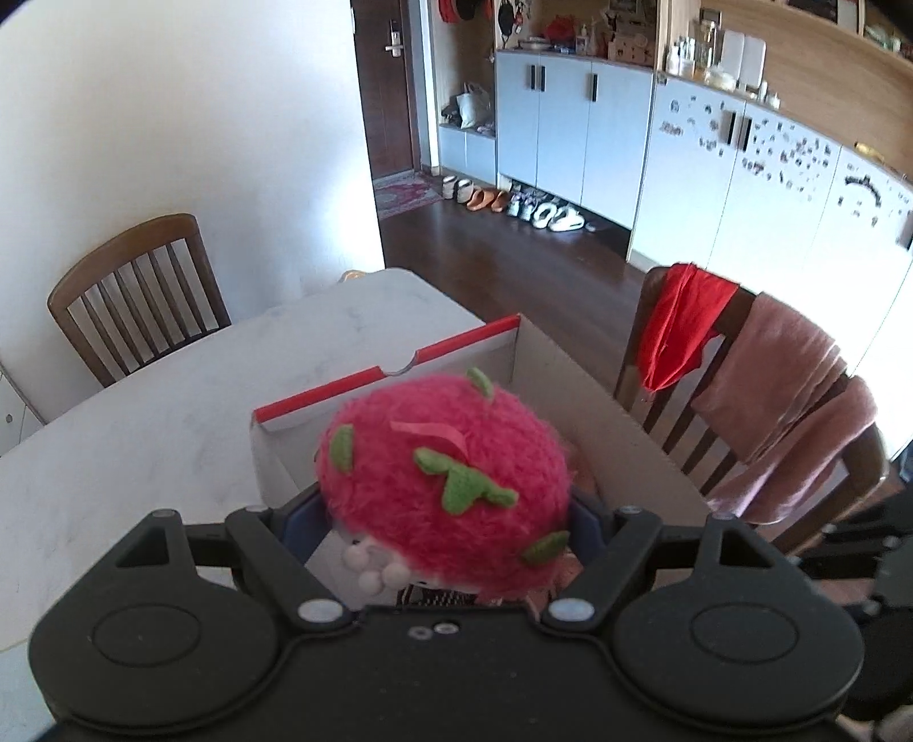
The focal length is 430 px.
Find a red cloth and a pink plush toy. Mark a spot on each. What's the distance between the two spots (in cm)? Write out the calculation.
Red cloth: pixel (692, 299), depth ≈ 50.0 cm
Pink plush toy: pixel (448, 480), depth ≈ 10.8 cm
Gap in the image plane ≈ 35.8 cm
Depth gap = 50.0 - 10.8 = 39.2 cm
Total distance = √(gap in the image plane² + depth gap²) = √(35.8² + 39.2²) = 53.1 cm
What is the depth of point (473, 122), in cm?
237.5
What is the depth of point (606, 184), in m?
1.784
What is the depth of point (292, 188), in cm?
104.0
